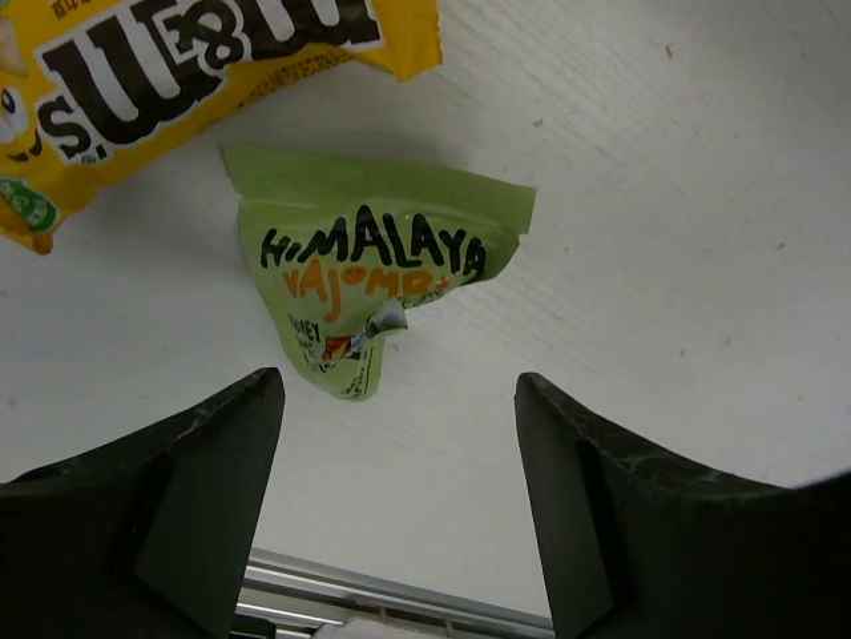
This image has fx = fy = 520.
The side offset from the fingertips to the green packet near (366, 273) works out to 1 centimeter left.
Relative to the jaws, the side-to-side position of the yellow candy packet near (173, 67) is 5 centimeters left.
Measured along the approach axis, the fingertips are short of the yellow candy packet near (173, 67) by 3 centimeters.
